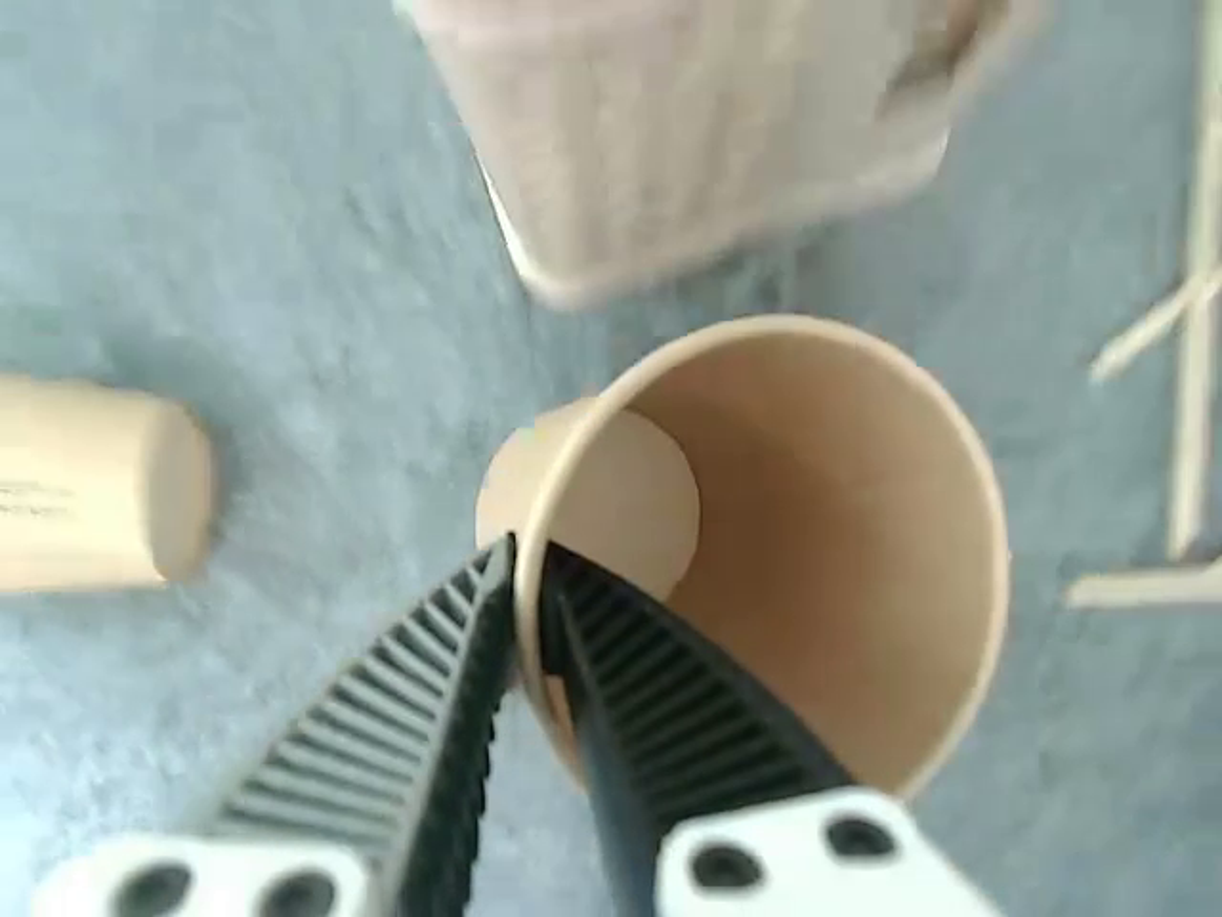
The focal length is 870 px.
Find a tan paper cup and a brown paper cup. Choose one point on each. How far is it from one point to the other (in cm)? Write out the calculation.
Tan paper cup: pixel (846, 558), depth ≈ 17.3 cm
Brown paper cup: pixel (104, 467), depth ≈ 24.2 cm
Offset across the image ≈ 18.7 cm
Depth offset = 24.2 - 17.3 = 6.9 cm
Straight-line distance = √(offset across the image² + depth offset²) = √(18.7² + 6.9²) = 19.9 cm
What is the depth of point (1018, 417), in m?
0.260
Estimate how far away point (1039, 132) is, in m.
0.263
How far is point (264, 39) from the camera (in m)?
0.291
